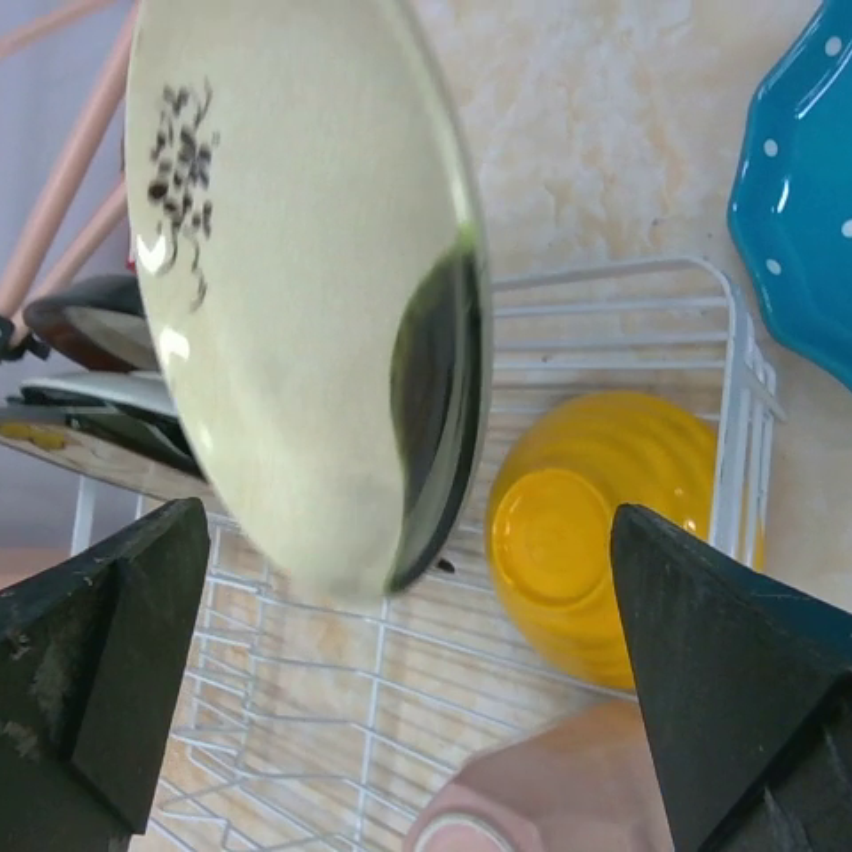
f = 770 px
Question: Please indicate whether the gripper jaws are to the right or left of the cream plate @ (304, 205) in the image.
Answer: Right.

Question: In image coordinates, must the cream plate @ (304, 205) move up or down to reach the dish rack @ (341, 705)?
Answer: Down.

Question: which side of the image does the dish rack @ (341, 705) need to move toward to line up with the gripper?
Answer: Right.

